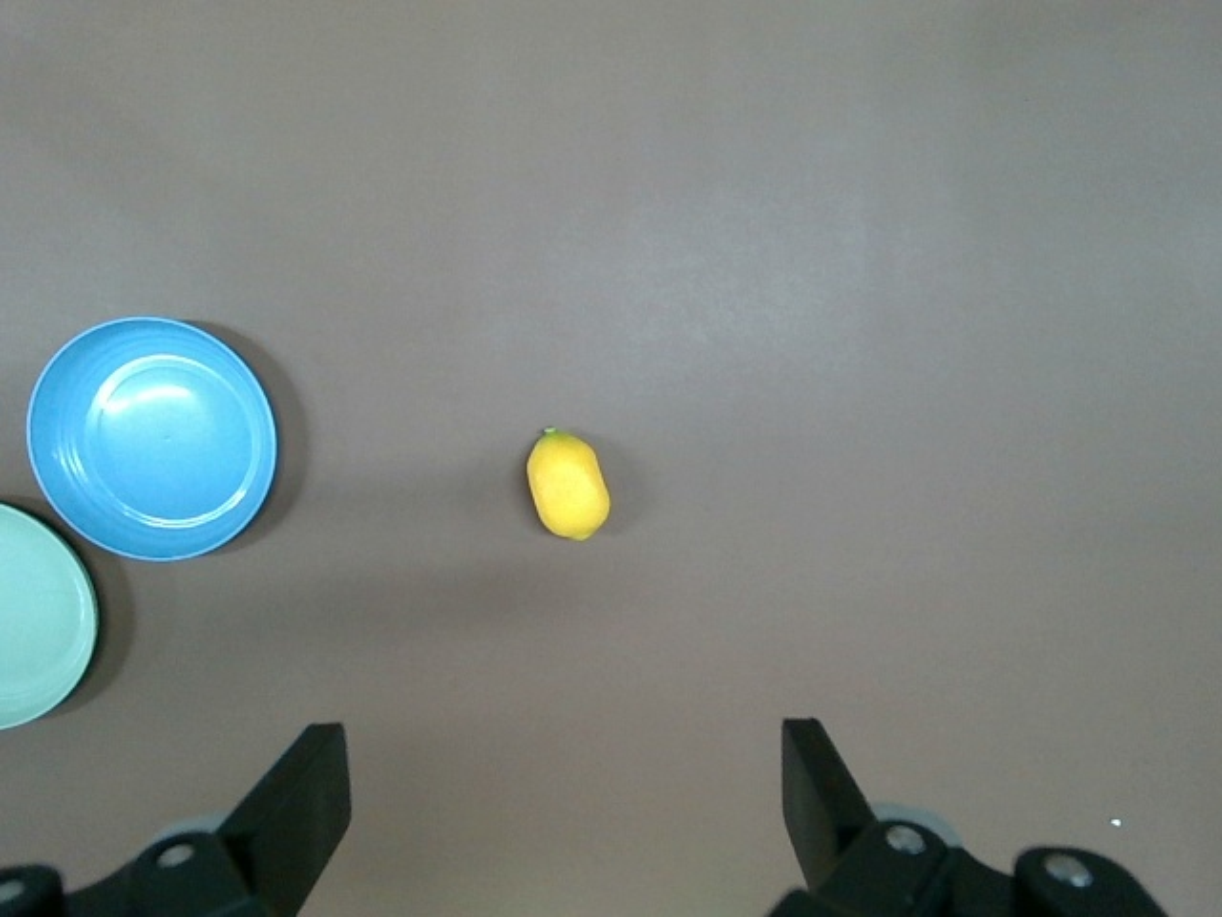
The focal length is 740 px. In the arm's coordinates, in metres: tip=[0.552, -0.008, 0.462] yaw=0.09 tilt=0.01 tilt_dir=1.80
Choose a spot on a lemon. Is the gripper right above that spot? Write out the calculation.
Lemon: pixel (568, 484)
Where the gripper would land: (596, 479)
Offset right in the picture ≈ -0.022 m
Offset up in the picture ≈ -0.003 m
Picture right, in the arm's axes = (cos(yaw), sin(yaw)) = (cos(0.09), sin(0.09)) = (0.996, 0.090)
Picture up, in the arm's axes = (-sin(yaw), cos(yaw)) = (-0.090, 0.996)
Move = offset right × picture right + offset up × picture up = -0.022 × (0.996, 0.090) + (-0.003) × (-0.090, 0.996) = (-0.022, -0.005) m
Target = tip + move = (0.552, -0.008) + (-0.022, -0.005) = (0.530, -0.013) m
Length of the move = √((-0.022)² + (-0.005)²) = 0.023 m
Lined up (within 0.02 m)? 0.023 ≥ 0.02, so no
